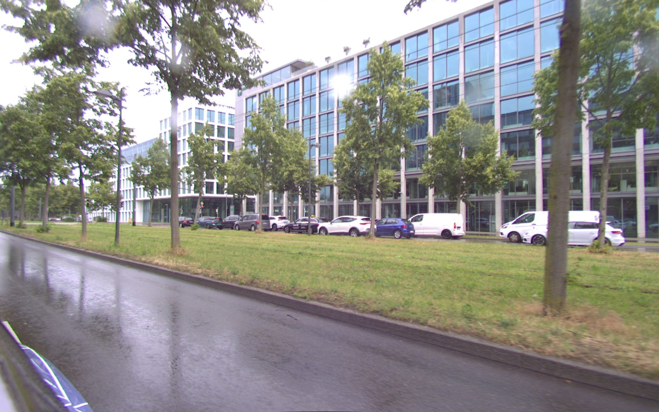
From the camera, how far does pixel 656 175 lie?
29.8 m

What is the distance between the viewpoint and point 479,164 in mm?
26024

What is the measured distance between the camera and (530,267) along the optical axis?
8.74 metres

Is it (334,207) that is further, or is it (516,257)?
(334,207)

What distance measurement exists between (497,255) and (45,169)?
30.0m

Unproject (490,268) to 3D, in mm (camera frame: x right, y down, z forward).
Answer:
(4272, 1591, 8773)

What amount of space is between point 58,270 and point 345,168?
997 inches

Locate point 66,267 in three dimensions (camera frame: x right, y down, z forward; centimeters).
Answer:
(-750, 178, 997)

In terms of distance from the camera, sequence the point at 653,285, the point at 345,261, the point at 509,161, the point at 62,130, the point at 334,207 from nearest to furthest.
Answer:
the point at 653,285
the point at 345,261
the point at 62,130
the point at 509,161
the point at 334,207

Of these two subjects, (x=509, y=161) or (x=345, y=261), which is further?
(x=509, y=161)

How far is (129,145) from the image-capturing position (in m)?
17.0

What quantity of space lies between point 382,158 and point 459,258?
8.98m

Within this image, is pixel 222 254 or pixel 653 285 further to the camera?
pixel 222 254

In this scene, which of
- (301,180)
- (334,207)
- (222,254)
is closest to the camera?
(222,254)

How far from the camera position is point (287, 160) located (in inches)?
956

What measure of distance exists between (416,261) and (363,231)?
11.3 meters

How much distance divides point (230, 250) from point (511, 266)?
10.1 meters

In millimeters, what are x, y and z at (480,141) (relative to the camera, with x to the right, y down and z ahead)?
(12268, -4850, 26933)

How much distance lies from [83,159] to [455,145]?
2547 cm

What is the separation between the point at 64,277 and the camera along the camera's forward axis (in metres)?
8.53

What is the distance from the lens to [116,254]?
11.7 m

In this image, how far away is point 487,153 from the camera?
85.9 ft

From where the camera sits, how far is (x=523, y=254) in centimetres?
1283
